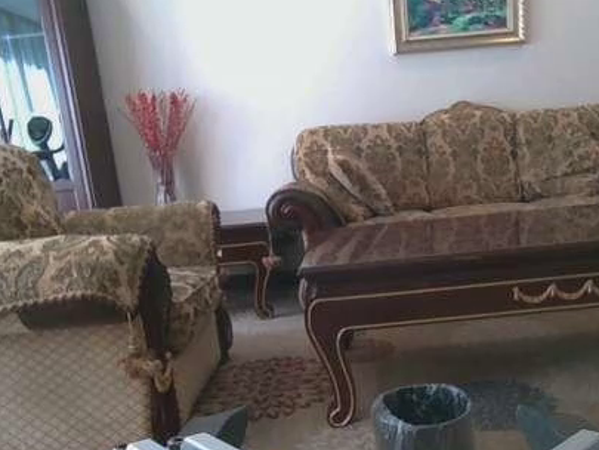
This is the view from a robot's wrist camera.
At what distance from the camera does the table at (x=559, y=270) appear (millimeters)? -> 1618 mm.
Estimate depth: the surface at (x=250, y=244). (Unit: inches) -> 116.3 in.
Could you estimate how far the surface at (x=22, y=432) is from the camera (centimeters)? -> 155.1 cm.
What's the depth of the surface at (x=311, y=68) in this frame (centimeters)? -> 363.3 cm.
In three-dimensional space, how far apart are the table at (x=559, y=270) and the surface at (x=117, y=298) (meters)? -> 1.193 m.
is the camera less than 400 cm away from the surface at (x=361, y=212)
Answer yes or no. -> Yes.
